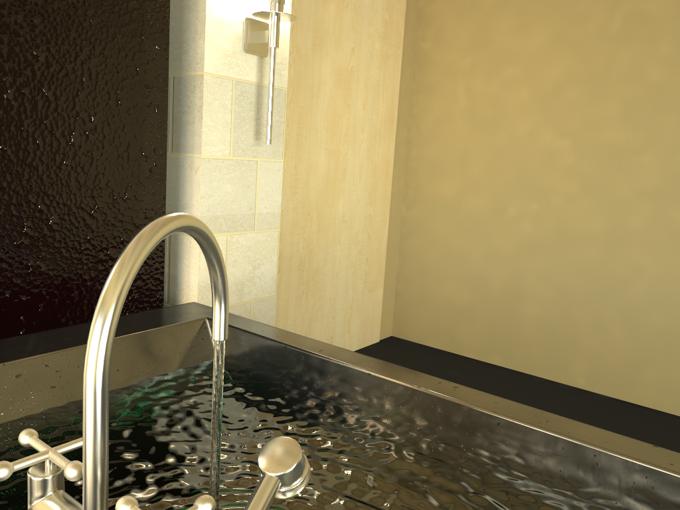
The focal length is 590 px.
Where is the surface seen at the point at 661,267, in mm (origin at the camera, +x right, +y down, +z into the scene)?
(1739, 115, 3183)

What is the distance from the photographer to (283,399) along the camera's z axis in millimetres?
1530

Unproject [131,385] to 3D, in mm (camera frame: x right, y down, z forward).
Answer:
(-554, 370, 1561)

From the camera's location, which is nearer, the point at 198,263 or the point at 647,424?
the point at 198,263

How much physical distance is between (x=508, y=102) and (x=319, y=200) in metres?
1.33

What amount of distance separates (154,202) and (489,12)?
2545mm

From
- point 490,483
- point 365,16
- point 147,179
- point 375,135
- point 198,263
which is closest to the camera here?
point 490,483

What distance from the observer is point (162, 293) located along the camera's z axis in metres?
2.22

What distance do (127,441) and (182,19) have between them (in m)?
1.63

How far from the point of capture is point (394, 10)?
12.1 feet

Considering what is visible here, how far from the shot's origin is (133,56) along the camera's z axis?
6.52ft

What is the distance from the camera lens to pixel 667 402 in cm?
322

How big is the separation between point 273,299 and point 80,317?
924 mm

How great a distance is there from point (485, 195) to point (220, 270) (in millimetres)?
3279

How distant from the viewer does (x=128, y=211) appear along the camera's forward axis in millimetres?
2057

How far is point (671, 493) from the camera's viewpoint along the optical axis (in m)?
1.07

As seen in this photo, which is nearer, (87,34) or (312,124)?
(87,34)

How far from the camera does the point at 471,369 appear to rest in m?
3.70

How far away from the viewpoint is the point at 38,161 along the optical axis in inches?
70.4

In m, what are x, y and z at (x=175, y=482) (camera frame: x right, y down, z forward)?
(-0.31, 0.45, 1.12)

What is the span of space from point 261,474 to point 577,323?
3.23 m

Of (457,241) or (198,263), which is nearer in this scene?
(198,263)

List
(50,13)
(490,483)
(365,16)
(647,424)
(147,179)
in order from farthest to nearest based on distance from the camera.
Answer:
(365,16) → (647,424) → (147,179) → (50,13) → (490,483)
